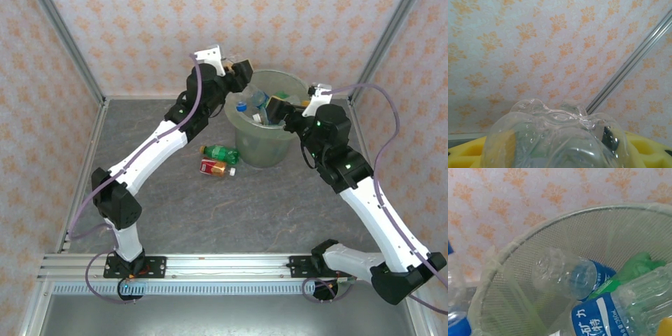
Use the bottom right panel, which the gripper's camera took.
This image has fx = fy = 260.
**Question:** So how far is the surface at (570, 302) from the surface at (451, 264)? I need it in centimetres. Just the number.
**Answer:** 26.4

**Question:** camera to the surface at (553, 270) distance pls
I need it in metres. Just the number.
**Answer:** 0.356

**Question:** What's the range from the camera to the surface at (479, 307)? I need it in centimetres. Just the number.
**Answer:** 29.3

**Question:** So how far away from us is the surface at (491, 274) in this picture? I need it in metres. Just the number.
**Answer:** 0.327

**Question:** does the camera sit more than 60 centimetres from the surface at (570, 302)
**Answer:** no

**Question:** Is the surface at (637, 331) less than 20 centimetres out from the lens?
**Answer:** no

